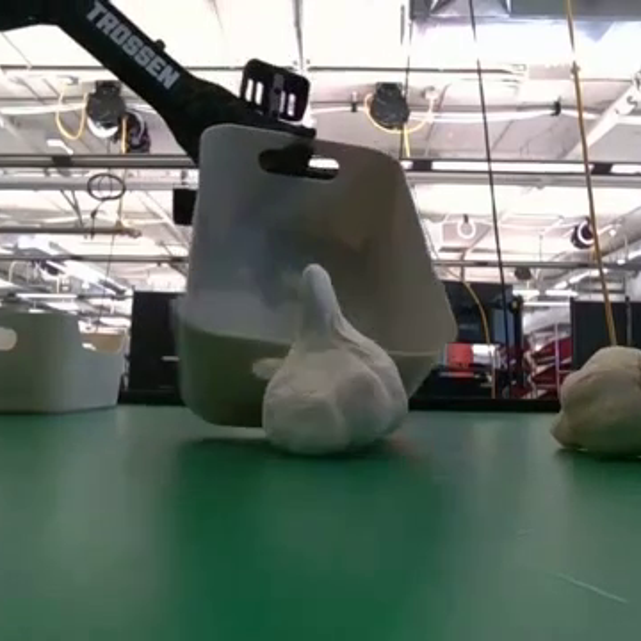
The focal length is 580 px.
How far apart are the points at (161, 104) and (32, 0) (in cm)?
13.3
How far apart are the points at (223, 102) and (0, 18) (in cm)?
20.8
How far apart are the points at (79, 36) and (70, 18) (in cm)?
1.8
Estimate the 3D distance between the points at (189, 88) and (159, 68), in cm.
3.1
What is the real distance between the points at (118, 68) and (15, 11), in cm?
10.1
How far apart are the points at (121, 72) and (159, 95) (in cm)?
4.0
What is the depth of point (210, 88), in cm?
53.3
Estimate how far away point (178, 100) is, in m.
0.527
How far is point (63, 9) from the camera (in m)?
0.494
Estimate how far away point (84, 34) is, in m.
0.508
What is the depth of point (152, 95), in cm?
53.5
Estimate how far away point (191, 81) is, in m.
0.536
